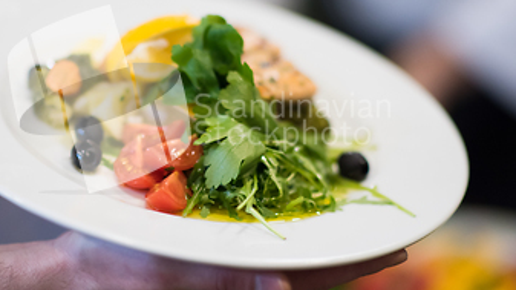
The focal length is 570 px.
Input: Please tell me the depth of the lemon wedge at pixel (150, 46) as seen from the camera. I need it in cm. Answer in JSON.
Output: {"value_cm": 31.7}
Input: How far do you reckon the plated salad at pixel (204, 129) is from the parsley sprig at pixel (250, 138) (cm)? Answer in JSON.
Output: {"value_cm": 2.4}
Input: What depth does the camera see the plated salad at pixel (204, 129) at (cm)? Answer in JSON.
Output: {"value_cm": 28.2}
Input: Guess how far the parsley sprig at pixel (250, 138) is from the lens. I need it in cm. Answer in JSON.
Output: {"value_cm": 27.2}
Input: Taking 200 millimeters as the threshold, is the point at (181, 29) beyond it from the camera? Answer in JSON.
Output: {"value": true}
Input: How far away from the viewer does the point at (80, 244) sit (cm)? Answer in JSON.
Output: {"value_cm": 26.0}
